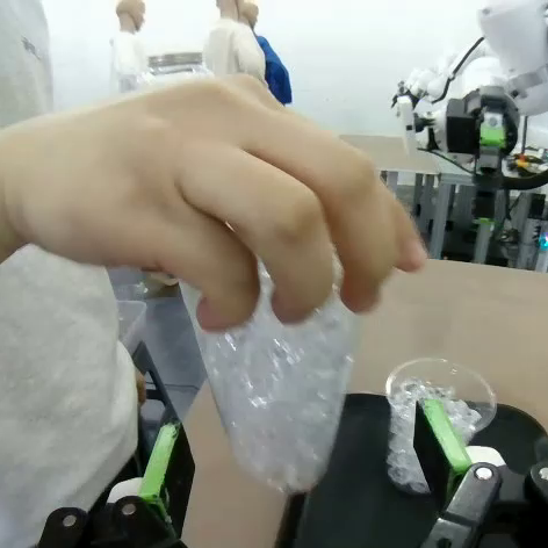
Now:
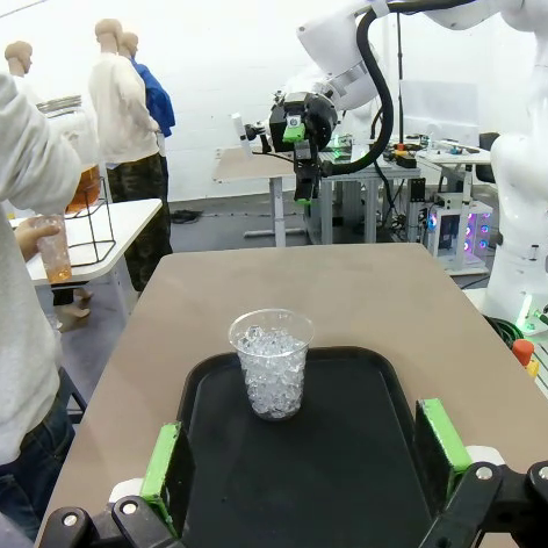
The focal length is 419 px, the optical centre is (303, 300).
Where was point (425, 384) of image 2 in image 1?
out of view
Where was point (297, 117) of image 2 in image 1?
[498, 116]
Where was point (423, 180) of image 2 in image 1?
[543, 196]
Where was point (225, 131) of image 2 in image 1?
[340, 117]
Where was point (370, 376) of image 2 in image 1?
[523, 446]
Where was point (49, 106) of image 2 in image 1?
[164, 60]
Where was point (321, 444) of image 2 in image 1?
hidden
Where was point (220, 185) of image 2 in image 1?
hidden
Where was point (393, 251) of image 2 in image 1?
[538, 282]
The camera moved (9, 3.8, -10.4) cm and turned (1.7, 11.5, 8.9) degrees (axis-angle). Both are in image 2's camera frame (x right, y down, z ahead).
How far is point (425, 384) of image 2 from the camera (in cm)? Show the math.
Match in image 1: out of view, so can't triangulate
Estimated depth ≈ 52.1 cm
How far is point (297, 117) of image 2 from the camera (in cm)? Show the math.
Match in image 1: (498, 116)
Lens distortion: too large to triangulate
Estimated depth ≈ 48.7 cm
